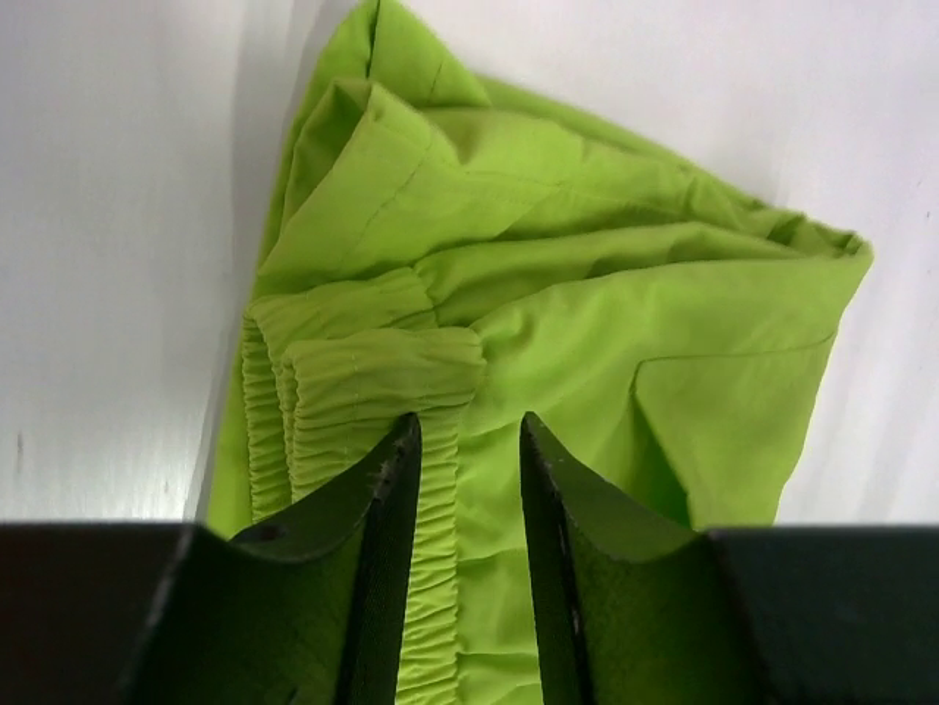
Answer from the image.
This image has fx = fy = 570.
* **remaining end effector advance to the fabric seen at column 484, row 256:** 0.050 m
